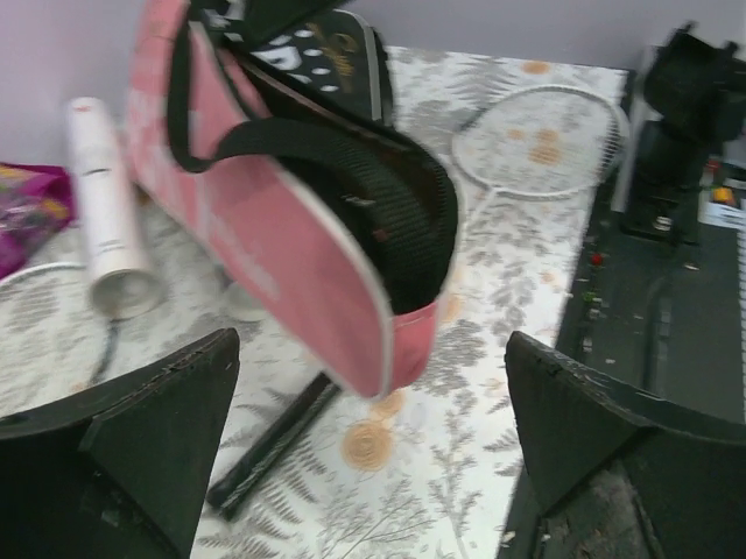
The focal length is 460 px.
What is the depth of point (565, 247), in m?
0.463
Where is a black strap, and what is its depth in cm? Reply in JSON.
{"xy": [398, 214], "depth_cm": 14.3}
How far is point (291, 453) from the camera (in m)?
0.361
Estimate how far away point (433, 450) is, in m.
0.352
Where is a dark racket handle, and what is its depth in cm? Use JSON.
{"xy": [229, 494], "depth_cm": 32.7}
